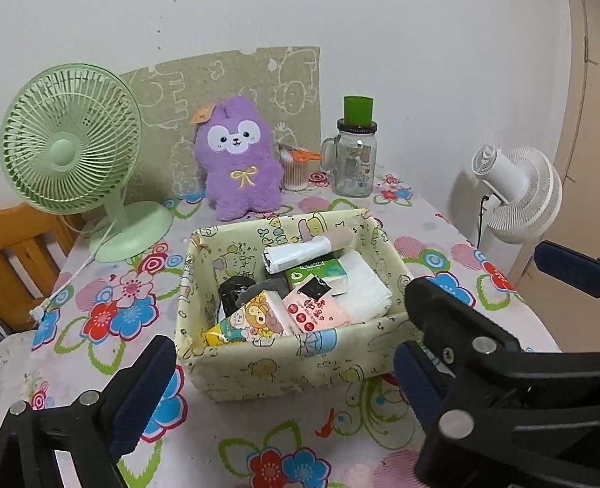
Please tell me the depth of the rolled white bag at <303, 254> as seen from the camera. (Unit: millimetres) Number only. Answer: 271
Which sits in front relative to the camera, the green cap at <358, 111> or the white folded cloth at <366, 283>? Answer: white folded cloth
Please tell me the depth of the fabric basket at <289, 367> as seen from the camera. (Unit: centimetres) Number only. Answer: 19.4
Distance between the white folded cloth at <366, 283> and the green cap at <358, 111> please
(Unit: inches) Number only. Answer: 12.7
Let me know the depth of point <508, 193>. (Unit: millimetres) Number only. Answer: 605
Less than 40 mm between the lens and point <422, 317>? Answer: Nope
